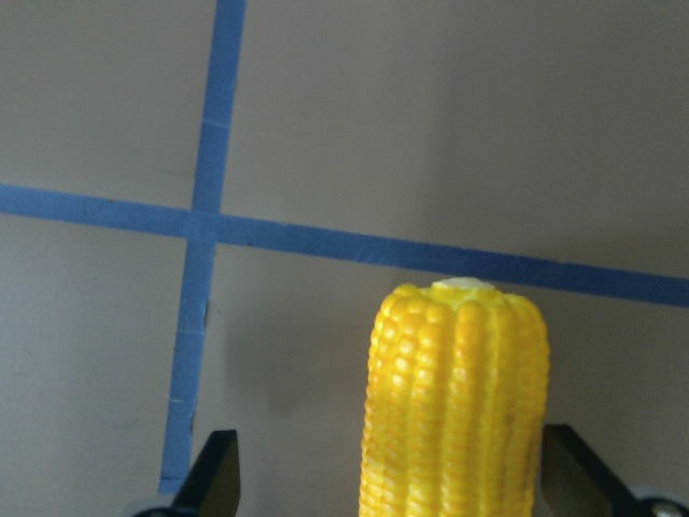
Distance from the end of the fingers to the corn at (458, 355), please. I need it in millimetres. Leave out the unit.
48
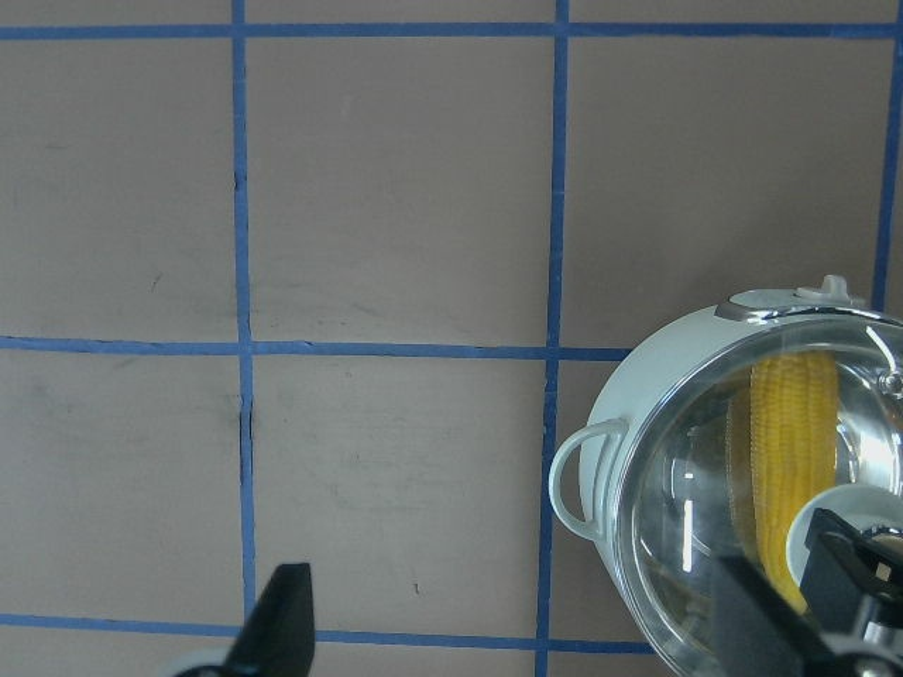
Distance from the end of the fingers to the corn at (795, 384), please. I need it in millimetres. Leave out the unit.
313
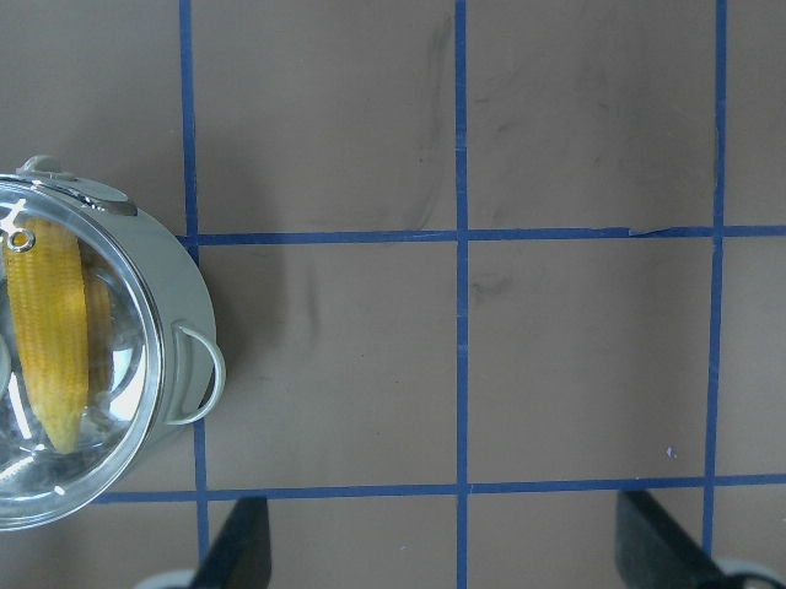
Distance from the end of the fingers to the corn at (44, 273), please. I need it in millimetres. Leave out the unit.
384
